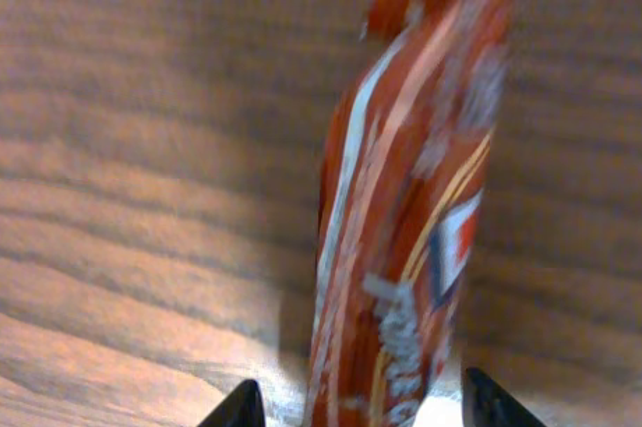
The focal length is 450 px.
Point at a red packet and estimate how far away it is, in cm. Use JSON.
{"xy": [406, 147], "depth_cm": 6.0}
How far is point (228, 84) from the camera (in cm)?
10.1
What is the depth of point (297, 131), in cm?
10.0
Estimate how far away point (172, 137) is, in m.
0.106
